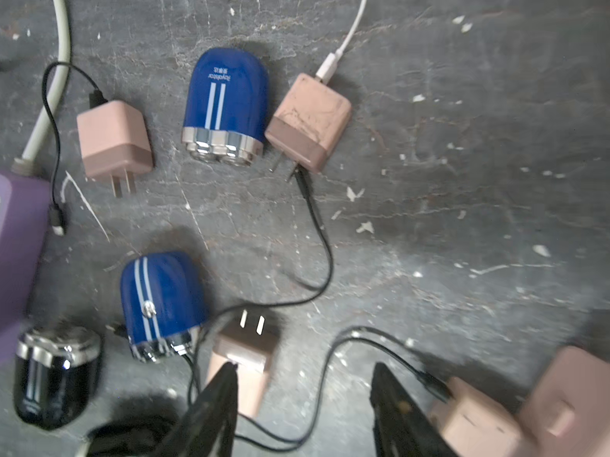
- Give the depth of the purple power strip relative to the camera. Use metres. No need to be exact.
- 0.20 m
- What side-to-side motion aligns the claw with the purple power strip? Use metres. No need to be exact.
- 0.24 m left
